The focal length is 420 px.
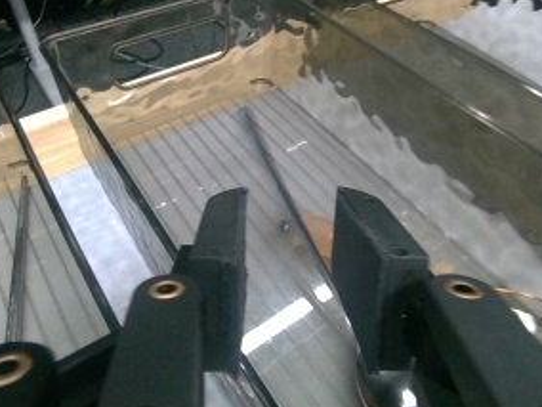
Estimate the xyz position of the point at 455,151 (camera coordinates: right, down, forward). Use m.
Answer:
(0.093, -0.026, 0.213)

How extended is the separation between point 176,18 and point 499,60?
10.96 inches

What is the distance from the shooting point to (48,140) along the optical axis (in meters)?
0.26

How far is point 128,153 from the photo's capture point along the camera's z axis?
0.872 ft

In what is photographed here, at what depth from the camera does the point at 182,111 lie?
289mm

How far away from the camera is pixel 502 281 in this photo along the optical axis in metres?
0.23

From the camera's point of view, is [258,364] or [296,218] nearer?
[258,364]

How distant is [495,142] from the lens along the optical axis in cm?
19.3

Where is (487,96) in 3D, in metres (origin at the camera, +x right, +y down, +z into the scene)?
(0.115, -0.057, 0.223)

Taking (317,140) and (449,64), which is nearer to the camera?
(449,64)

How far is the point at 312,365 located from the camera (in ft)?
0.62

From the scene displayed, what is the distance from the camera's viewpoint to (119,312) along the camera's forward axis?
200 mm

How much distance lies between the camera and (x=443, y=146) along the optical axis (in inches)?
8.54

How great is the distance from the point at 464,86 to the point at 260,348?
0.18 metres

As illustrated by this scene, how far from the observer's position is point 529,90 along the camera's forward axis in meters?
0.21

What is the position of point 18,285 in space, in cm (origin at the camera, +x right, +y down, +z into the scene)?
(-12.6, 4.1, 20.1)

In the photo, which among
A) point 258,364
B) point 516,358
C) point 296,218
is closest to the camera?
point 516,358

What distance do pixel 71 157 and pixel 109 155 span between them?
116 mm

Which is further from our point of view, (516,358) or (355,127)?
(355,127)

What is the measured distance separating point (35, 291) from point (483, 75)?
25.5 centimetres

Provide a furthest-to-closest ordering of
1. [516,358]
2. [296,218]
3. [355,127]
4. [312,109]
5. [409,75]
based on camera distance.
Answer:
[312,109] > [355,127] > [296,218] > [409,75] > [516,358]

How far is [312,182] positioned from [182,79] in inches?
4.47

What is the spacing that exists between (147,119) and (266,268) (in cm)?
13.6
